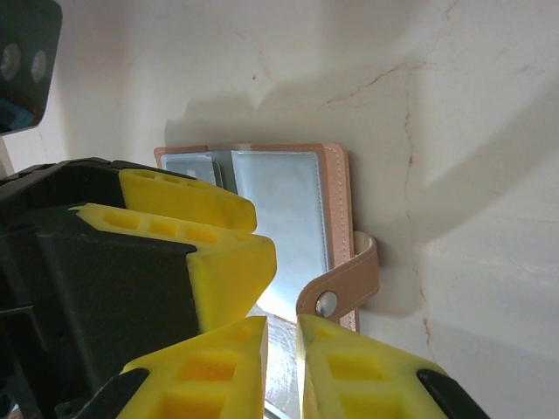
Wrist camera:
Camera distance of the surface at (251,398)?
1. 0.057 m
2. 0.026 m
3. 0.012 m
1
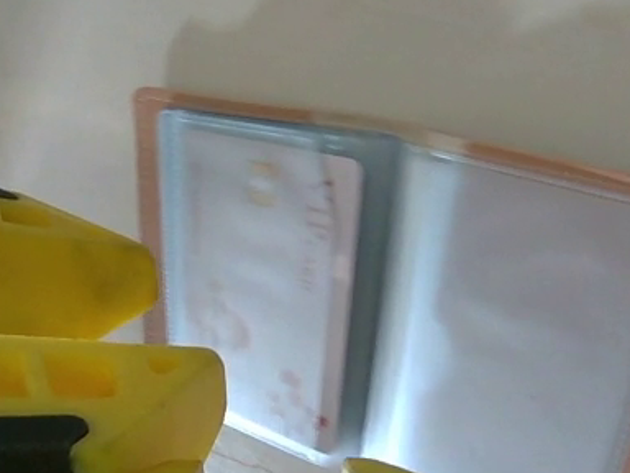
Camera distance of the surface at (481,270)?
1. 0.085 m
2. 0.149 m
2
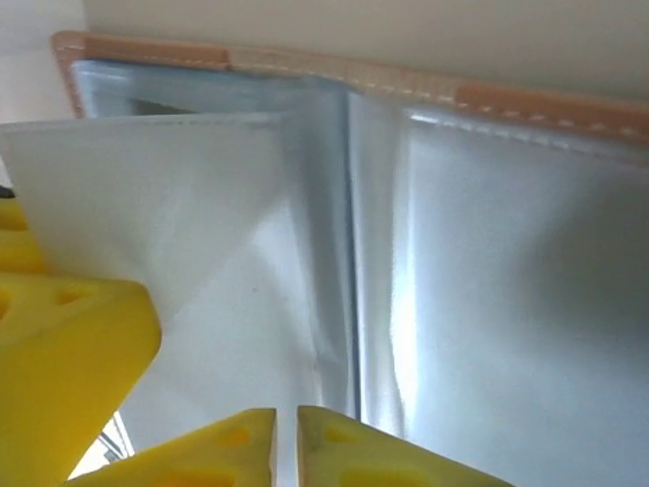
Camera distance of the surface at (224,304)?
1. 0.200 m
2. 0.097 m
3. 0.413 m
2
